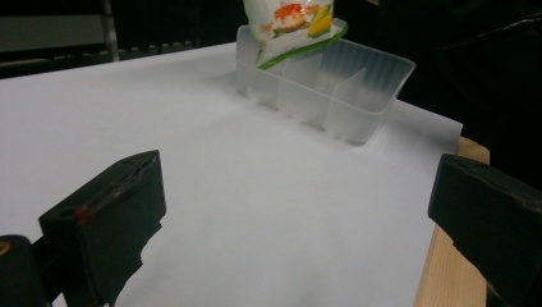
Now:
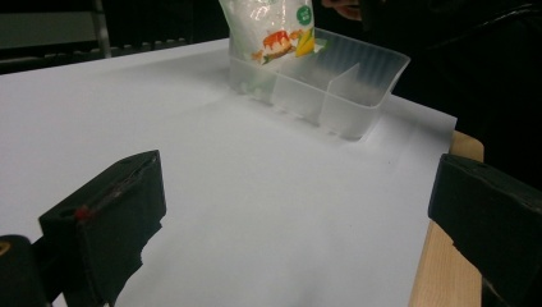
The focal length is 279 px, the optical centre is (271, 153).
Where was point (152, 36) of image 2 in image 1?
[159, 38]
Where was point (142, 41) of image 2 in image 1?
[149, 44]
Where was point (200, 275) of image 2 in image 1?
[205, 277]
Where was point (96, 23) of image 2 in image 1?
[105, 26]
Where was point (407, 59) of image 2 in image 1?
[412, 65]
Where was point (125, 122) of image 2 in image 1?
[133, 124]
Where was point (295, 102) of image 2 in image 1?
[301, 107]
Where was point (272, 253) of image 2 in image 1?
[277, 257]
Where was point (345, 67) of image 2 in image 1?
[351, 72]
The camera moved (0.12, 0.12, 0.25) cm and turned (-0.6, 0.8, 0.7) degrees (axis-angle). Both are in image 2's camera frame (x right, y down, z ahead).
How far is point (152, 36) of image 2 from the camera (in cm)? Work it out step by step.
Same point in image 1: (159, 38)
Lens distortion: small
With the camera's turn undone = (159, 38) rotated by (0.6, -0.8, -0.7) degrees = (153, 35)
Disparity in x = 153 - 152 = 1 px, too small to triangulate
Estimated depth ~ 241.5 cm
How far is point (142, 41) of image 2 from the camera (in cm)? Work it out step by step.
Same point in image 1: (149, 44)
Lens distortion: small
With the camera's turn undone = (149, 44) rotated by (0.6, -0.8, -0.7) degrees = (142, 41)
Disparity in x = 142 - 142 = 0 px, too small to triangulate
Estimated depth ~ 236.5 cm
